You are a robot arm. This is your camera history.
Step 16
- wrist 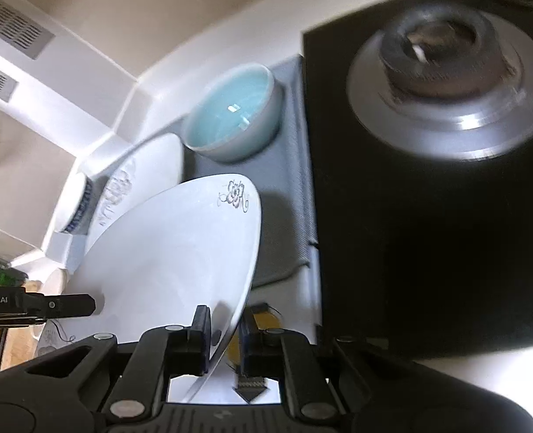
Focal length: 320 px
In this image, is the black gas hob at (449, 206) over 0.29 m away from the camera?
no

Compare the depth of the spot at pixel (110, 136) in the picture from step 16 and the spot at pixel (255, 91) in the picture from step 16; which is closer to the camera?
the spot at pixel (255, 91) in the picture from step 16

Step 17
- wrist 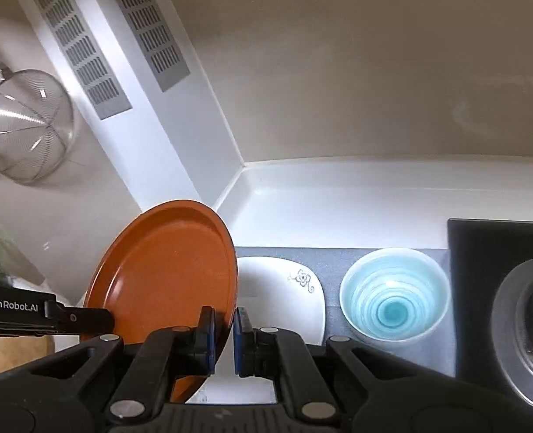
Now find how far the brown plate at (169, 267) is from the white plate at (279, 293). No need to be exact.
0.22 m

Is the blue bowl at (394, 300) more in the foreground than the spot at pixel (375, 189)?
yes

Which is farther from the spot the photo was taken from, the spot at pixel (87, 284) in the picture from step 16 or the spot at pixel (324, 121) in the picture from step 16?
the spot at pixel (324, 121) in the picture from step 16

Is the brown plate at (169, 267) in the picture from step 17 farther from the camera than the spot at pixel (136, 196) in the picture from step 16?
no

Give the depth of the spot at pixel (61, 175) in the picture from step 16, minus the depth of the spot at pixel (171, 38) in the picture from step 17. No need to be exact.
0.14 m

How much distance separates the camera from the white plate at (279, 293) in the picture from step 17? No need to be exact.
0.40 m

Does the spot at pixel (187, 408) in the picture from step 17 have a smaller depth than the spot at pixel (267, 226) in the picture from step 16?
yes

